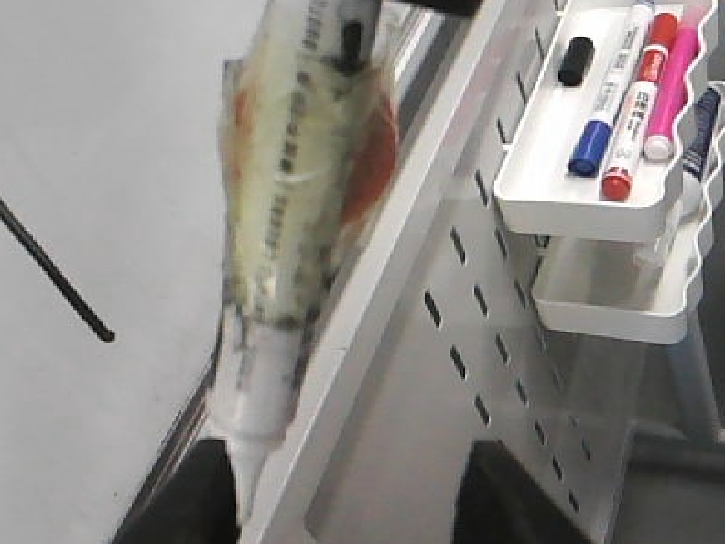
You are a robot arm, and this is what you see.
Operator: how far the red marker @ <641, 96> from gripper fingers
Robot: I'd put it at 17.1 in.
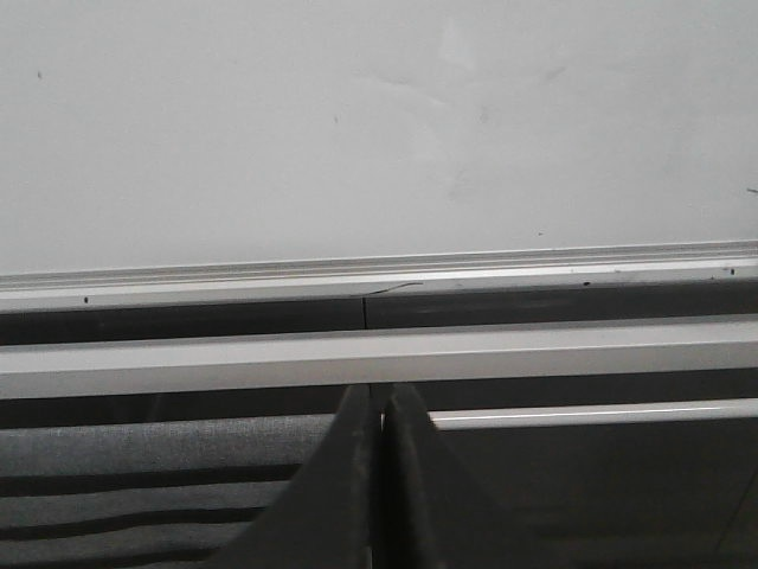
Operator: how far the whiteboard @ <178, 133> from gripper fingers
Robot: I'd put it at 6.3 in.
